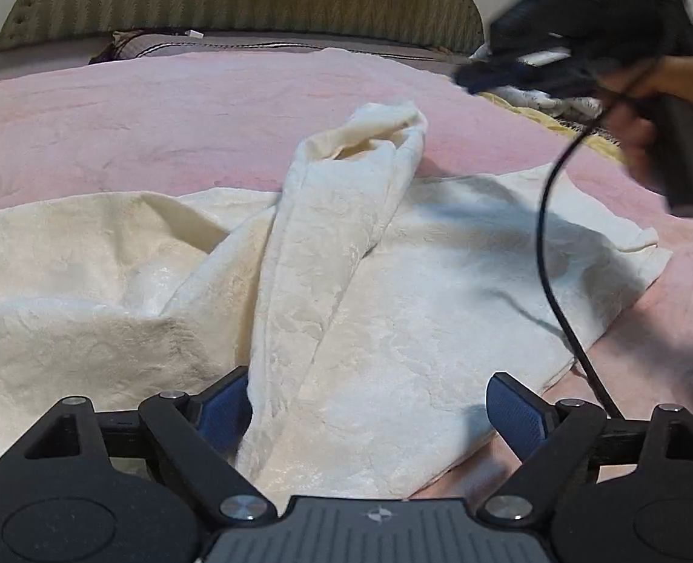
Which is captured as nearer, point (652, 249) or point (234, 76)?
point (652, 249)

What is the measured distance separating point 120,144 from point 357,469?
30.0cm

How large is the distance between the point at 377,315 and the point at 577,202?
0.25m

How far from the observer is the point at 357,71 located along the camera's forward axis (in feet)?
2.21

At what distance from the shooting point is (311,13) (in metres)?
1.38

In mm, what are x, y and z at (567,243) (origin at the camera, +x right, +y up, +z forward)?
(146, 26, 280)

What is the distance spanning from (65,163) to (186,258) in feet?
0.54

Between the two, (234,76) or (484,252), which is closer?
(484,252)

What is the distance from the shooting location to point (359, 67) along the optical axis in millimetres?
701

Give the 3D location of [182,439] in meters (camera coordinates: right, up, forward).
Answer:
(-0.033, -0.031, 0.083)

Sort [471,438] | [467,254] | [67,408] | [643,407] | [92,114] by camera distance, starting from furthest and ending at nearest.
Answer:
[92,114]
[467,254]
[643,407]
[471,438]
[67,408]

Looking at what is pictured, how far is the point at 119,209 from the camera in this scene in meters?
0.20

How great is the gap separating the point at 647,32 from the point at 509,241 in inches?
6.02

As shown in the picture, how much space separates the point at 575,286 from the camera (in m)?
0.24

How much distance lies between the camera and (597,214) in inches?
13.20

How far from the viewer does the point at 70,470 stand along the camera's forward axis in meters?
0.07

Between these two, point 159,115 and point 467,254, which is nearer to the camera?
point 467,254

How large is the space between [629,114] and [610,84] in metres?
0.02

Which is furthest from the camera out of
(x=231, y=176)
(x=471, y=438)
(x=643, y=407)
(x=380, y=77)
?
(x=380, y=77)

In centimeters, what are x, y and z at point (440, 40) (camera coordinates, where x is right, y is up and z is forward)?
(39.3, 105.6, 178.3)

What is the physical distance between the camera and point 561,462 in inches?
2.83

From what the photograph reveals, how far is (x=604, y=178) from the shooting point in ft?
1.46

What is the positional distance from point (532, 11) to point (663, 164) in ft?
0.35
